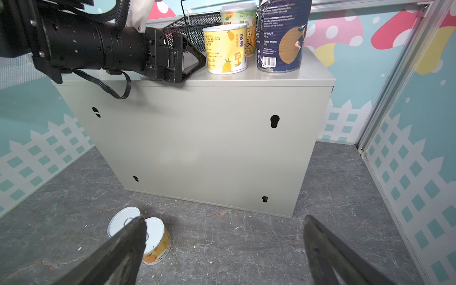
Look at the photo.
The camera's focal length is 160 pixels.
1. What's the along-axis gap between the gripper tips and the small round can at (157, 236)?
16.7 cm
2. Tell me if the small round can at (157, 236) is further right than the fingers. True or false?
false
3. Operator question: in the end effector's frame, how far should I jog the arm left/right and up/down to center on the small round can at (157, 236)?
14.8 cm left, then 26.6 cm down
